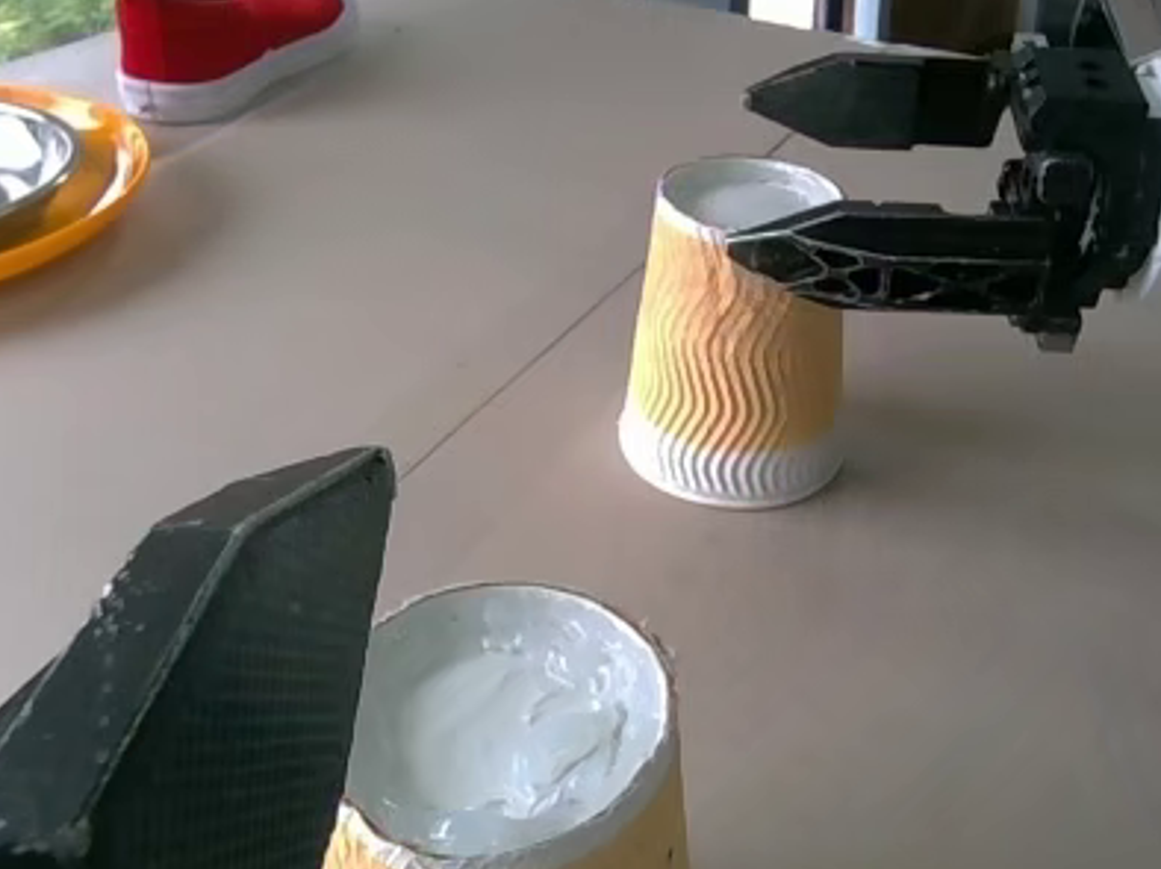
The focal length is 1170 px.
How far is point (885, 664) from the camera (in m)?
0.293
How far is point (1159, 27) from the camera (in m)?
0.248
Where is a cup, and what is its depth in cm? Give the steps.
Pixel: (735, 387)
Endpoints: (730, 160), (730, 505)
Size in pixels = 505 - 160 = 345 px
Actual size ≈ 10.0 cm
Depth = focal length · actual size / size in pixels = 1170 · 10.0 / 345 = 33.9 cm
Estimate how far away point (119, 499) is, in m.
0.325
